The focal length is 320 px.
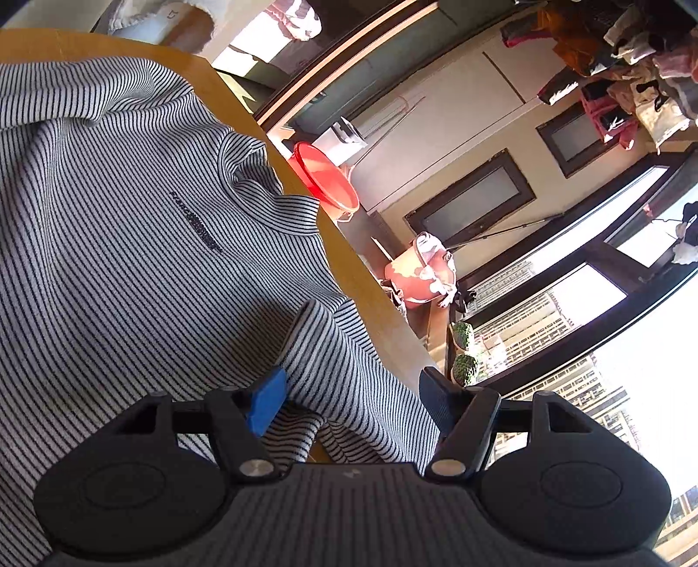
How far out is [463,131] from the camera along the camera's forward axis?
2.029m

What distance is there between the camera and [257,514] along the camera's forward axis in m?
0.044

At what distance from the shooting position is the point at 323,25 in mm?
1549

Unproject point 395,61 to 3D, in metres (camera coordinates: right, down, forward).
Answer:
(0.308, -1.658, 1.857)

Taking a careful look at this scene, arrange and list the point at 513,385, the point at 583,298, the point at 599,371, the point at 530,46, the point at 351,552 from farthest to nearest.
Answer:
1. the point at 530,46
2. the point at 583,298
3. the point at 513,385
4. the point at 599,371
5. the point at 351,552

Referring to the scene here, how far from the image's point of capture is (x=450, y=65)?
184.6 centimetres

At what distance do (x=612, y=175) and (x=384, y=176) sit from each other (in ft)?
6.060

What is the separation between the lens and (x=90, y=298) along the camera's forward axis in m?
0.129

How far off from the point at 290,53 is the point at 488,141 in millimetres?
1526

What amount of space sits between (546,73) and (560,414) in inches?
104.77

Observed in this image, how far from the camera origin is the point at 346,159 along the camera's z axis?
1.911m

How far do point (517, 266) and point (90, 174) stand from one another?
244.1cm

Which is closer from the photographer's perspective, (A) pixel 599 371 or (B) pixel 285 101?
(A) pixel 599 371

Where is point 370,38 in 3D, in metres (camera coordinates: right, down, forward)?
(0.088, -1.240, 1.204)

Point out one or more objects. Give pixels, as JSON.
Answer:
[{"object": "sleeve", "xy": [349, 362]}]

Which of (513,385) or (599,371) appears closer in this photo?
(599,371)

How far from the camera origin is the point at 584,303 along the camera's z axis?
4.111 feet

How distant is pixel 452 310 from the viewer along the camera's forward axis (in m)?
2.049
